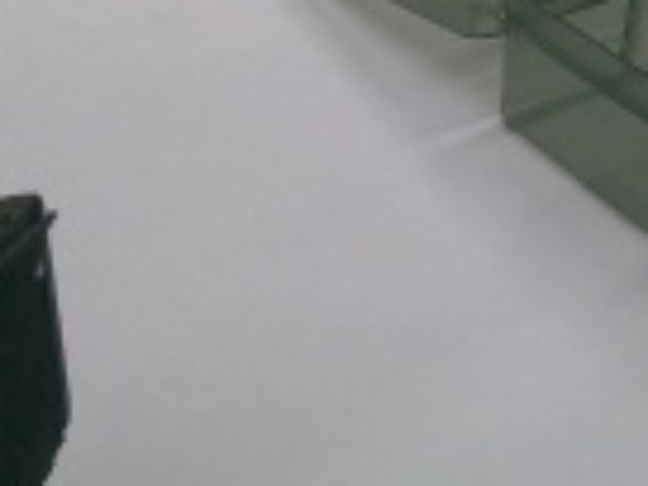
Question: For this image, determine the depth of the point at 326,278.
Answer: around 23.4 centimeters

Question: Depth to the point at 321,188, please.
Answer: around 25.8 centimeters

Question: Give me the depth of the point at 421,83.
Answer: around 29.2 centimeters

Question: how far away is the point at 202,231 from the camera in this shot
Answer: around 24.7 centimeters

Question: Estimate the camera's range to the point at 59,145.
Answer: around 27.4 centimeters

Question: what is distance of the point at 402,159 to the camera
Answer: around 26.6 centimeters

Question: So how far is the point at 59,145 from the point at 402,159?
Answer: around 8.8 centimeters

